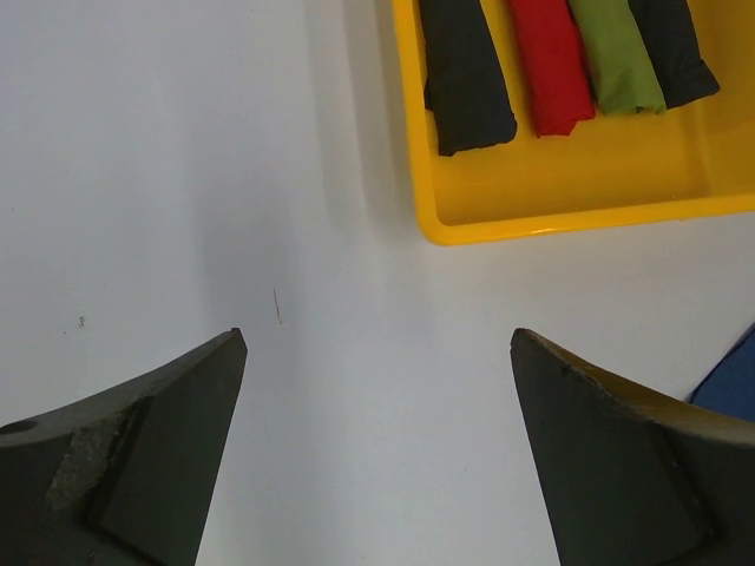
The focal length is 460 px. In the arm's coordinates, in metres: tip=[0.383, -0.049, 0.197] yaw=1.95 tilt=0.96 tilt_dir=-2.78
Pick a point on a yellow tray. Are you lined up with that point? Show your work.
Yellow tray: pixel (680, 164)
Spot straight below the gripper: (373, 330)
Gap right in the picture ≈ 0.231 m
Gap up in the picture ≈ 0.124 m
Picture right, in the arm's axes = (cos(yaw), sin(yaw)) = (cos(1.95), sin(1.95)) = (-0.370, 0.929)
Picture up, in the arm's axes = (-sin(yaw), cos(yaw)) = (-0.929, -0.370)
Move = gap right × picture right + gap up × picture up = 0.231 × (-0.370, 0.929) + 0.124 × (-0.929, -0.370) = (-0.201, 0.169) m
Target = tip + move = (0.383, -0.049) + (-0.201, 0.169) = (0.182, 0.120) m
Distance to move = √((-0.201)² + 0.169²) = 0.263 m
Lined up (within 0.02 m)? 0.263 ≥ 0.02, so no
